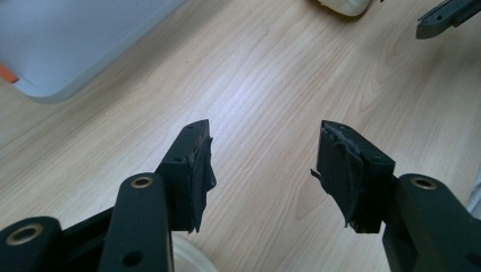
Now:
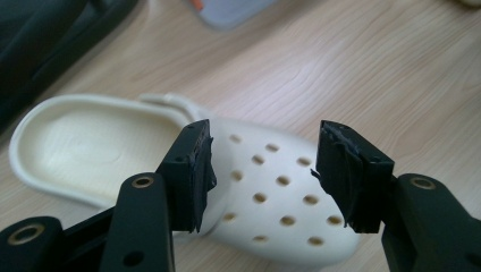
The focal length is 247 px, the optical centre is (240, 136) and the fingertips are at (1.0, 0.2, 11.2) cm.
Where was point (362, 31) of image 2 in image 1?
[239, 65]
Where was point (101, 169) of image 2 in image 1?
out of view
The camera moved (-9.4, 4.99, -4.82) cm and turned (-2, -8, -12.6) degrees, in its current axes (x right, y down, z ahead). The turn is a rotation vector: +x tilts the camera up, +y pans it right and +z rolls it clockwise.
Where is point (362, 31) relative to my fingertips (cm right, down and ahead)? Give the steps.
In image 1: (239, 65)
Lens distortion: small
With the camera's turn undone = (239, 65) rotated by (2, 8, 12.6) degrees = (291, 60)
Parallax in x = 291 − 362 = -71 px
Pixels from centre = 291 − 240 = 51 px
Depth = (focal length × move right − pixels from centre × move ahead) / parallax = (247 × (-9.4) − 51 × (-4.82)) / (-71) = (-2321.8 − (-245.82)) / (-71) = -2075.98 / (-71) = 29.2 cm
Right of the camera = (x − centre x) × depth / focal length = (362 − 240) × 29.2 / 247 = 14.4 cm
Down from the camera = (y − centre y) × depth / focal length = (31 − 136) × 29.2 / 247 = -12.4 cm
Offset = (right, down, depth) − fingertips = (14.4, -12.4, 29.2) − (1.0, 0.2, 11.2) = (13.4, -12.6, 18.0) cm
If I closed now, would that point be between the fingertips? no
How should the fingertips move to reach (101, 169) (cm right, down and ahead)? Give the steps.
In image 1: out of view, so can't triangulate
Depth by eye ≈ 19.9 cm
Right of the camera = (x − centre x) × depth / focal length = (101 − 240) × 19.9 / 247 = -11.2 cm
Down from the camera = (y − centre y) × depth / focal length = (169 − 136) × 19.9 / 247 = 2.7 cm
Offset = (right, down, depth) − fingertips = (-11.2, 2.7, 19.9) − (1.0, 0.2, 11.2) = (-12.2, 2.5, 8.7) cm
If I closed now, would that point be between the fingertips? no
